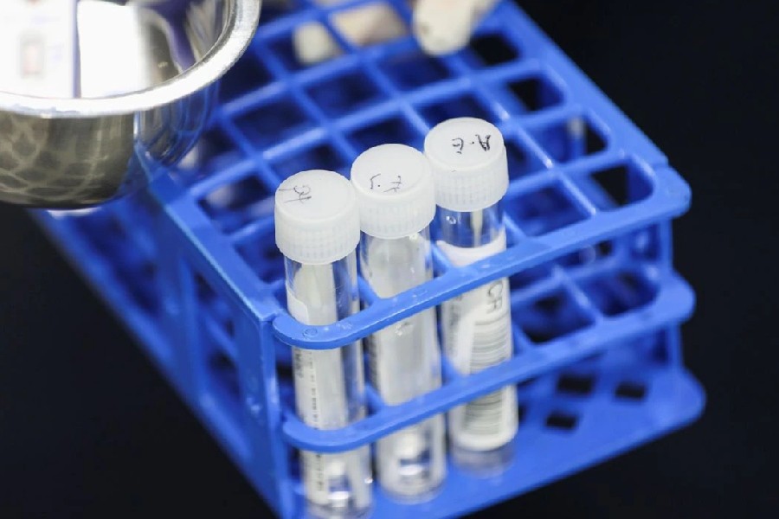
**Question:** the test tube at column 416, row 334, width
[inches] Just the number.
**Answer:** 0.6

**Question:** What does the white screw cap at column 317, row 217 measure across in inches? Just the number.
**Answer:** 0.7

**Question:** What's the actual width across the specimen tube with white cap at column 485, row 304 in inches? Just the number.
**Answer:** 0.6

